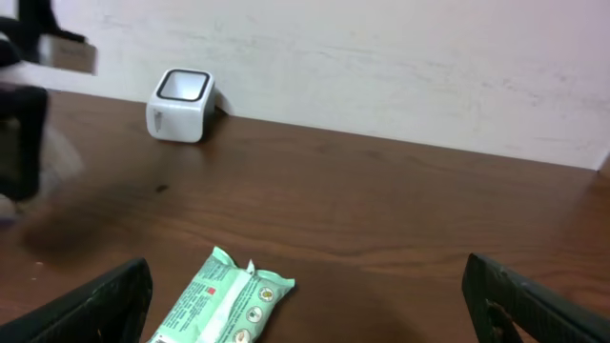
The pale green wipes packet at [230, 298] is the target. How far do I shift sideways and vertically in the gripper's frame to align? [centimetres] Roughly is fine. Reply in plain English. The in-plane displacement from the gripper axis to the pale green wipes packet at [230, 298] amounts to 6 cm left and 12 cm down.
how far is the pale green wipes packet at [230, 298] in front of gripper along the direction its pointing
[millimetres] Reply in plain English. The approach depth from the fingertips to the pale green wipes packet at [230, 298] is about 101 mm.
